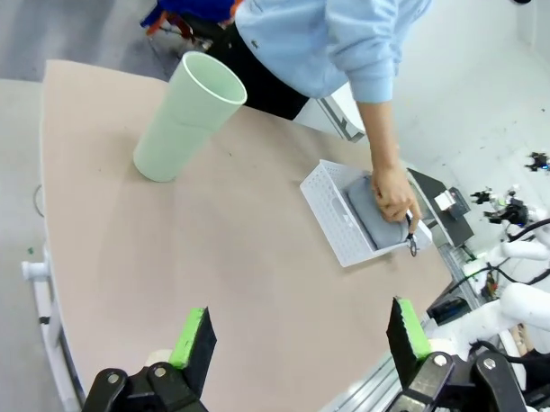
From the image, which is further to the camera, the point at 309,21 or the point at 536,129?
the point at 536,129

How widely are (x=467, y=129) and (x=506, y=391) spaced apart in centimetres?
378.5

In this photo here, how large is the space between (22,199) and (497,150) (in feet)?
12.779

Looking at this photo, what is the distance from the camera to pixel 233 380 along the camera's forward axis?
326 mm

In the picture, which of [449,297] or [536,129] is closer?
[449,297]

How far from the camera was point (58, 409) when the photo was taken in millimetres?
707

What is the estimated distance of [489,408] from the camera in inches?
2.82

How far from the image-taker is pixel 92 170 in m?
0.357

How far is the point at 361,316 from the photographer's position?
1.808 ft

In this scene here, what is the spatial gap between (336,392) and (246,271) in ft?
0.720

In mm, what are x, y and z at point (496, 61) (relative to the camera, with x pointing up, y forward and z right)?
(1681, 2882, 2546)

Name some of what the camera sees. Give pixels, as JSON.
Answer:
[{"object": "pouch", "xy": [366, 220]}]

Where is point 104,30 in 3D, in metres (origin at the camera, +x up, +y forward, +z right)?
(1.288, 1.910, -1.240)

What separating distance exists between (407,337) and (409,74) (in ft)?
10.513

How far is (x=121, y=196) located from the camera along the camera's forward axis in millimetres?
369

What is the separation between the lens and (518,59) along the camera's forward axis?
2.708 meters

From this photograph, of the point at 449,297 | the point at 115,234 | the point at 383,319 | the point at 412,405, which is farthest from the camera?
the point at 449,297

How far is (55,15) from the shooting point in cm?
162.4
